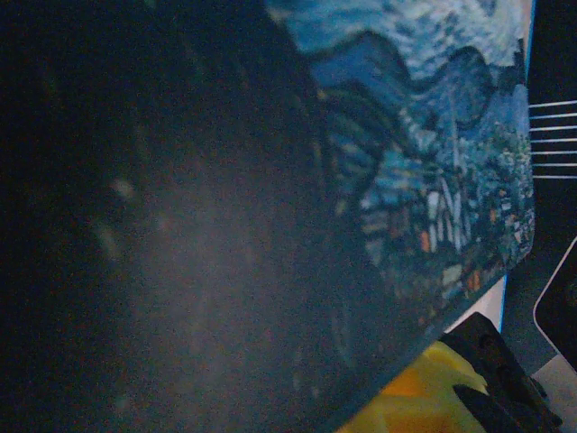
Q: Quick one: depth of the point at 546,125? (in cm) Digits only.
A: 53.6
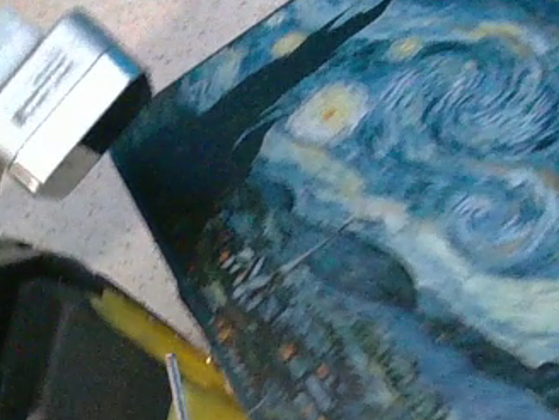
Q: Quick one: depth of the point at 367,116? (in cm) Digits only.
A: 18.9
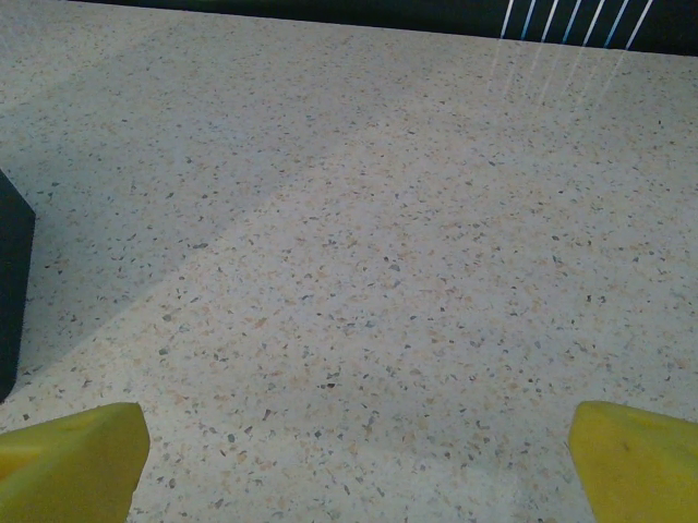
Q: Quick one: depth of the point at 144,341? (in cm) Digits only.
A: 18.8
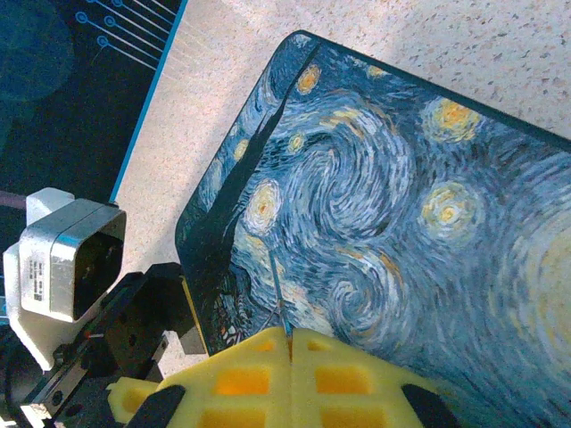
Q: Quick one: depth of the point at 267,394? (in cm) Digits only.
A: 6.2
